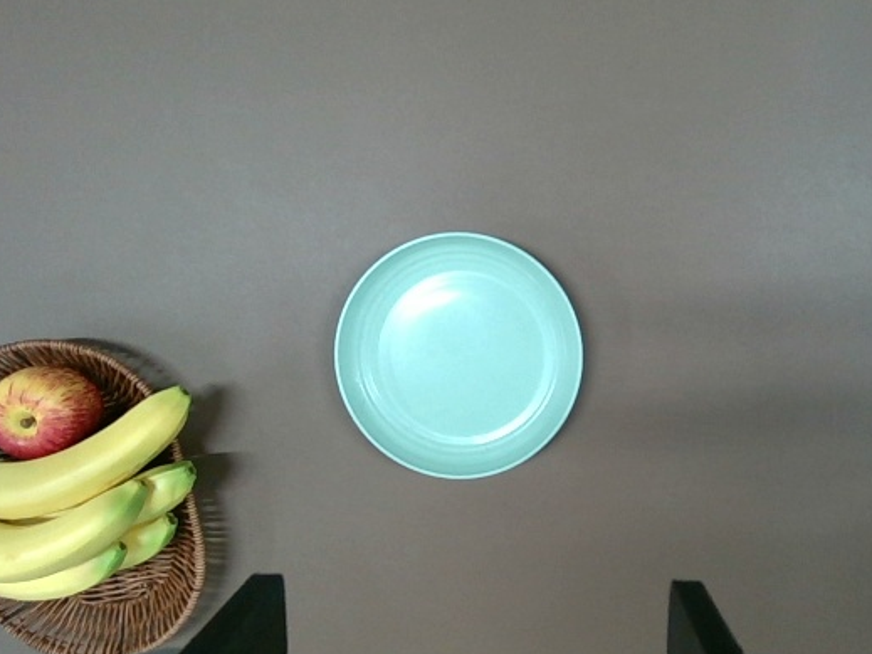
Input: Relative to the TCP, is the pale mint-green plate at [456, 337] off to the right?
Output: no
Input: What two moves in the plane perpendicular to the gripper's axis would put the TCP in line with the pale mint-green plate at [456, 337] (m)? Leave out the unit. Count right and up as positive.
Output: -0.043, 0.056
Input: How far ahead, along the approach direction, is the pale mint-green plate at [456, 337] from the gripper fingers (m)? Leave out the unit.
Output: 0.382
